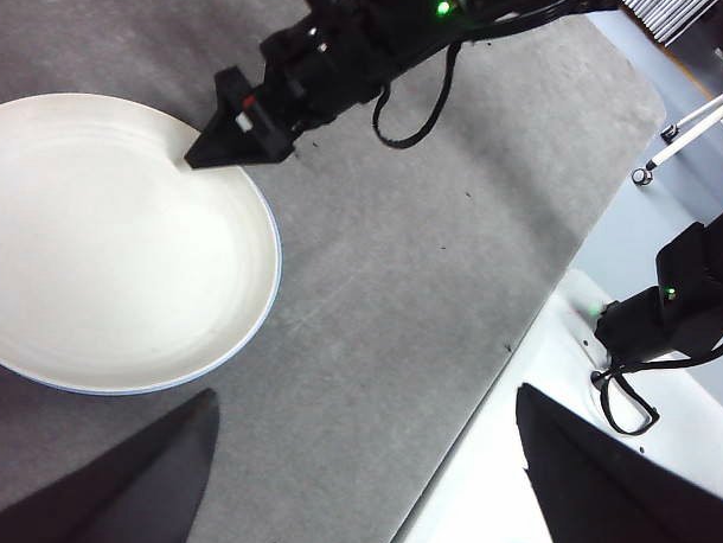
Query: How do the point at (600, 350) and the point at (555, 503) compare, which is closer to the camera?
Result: point at (555, 503)
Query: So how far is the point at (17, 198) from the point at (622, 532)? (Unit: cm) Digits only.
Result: 35.4
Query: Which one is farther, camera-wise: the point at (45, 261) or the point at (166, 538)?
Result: point at (45, 261)
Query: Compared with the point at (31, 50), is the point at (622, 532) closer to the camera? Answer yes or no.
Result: yes
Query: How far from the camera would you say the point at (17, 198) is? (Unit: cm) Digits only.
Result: 32.4
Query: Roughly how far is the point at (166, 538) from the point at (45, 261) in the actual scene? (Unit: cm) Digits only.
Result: 27.5
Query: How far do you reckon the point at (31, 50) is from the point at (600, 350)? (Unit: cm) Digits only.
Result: 54.5
